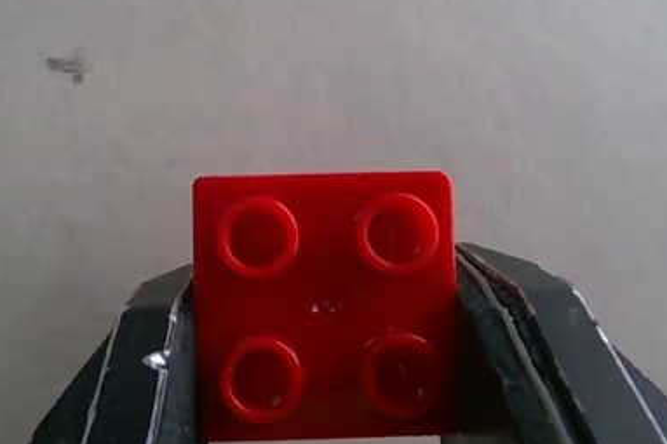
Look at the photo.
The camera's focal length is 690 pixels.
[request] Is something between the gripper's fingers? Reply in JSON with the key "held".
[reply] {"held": true}
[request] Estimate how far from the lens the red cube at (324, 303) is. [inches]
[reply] 3.1
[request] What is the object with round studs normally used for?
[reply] Building toy structures
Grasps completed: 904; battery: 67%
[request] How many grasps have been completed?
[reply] 904 grasps
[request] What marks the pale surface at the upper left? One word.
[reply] Smudge
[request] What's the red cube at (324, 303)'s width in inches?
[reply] 1.2
